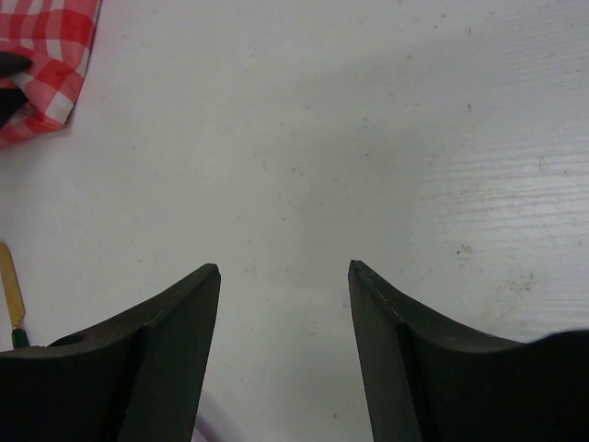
### Which side of the knife @ (13, 295) is its near side to the gripper, right or left, as the camera sees it?
Right.

### If you push the knife @ (13, 295) sideways from its right side, as seen from the camera, does it move away from the gripper or toward the gripper?
Away from the gripper.

### Would the cloth @ (48, 31) have to move rightward in the picture to reach its centre?
Yes.

